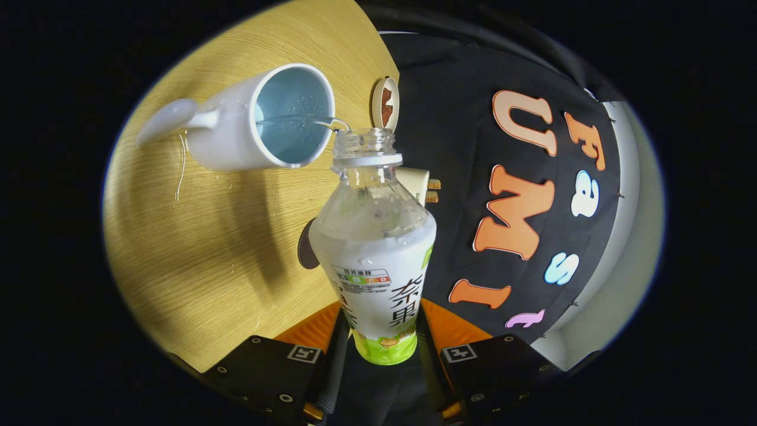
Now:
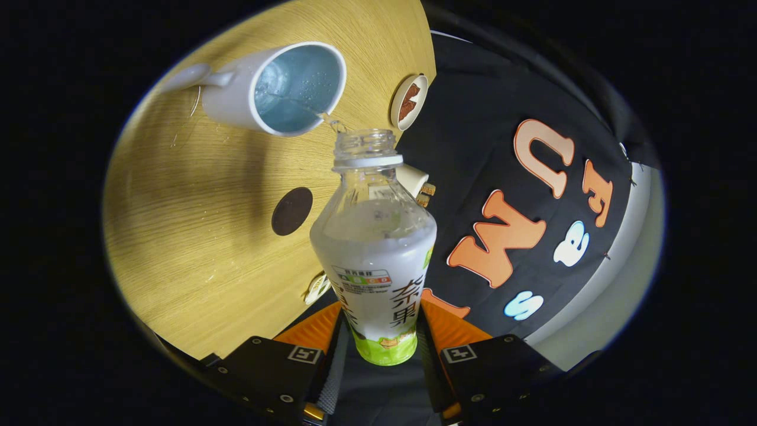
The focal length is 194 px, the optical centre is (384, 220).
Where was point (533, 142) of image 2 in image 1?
[511, 111]
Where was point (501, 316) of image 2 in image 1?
[543, 286]
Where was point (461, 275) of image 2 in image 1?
[491, 257]
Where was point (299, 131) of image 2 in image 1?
[306, 160]
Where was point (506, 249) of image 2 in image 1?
[525, 219]
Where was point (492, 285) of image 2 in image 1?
[524, 257]
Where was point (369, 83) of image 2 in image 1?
[343, 99]
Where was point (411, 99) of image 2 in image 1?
[387, 104]
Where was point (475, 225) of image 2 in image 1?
[488, 204]
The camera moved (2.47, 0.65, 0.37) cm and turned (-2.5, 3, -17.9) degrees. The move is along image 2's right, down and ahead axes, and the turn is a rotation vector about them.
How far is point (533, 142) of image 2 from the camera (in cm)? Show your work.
Match in image 1: (511, 111)
Lens distortion: too large to triangulate
Estimated depth ≈ 52.9 cm
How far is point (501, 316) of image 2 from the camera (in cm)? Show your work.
Match in image 1: (543, 286)
Lens distortion: too large to triangulate
Estimated depth ≈ 68.7 cm
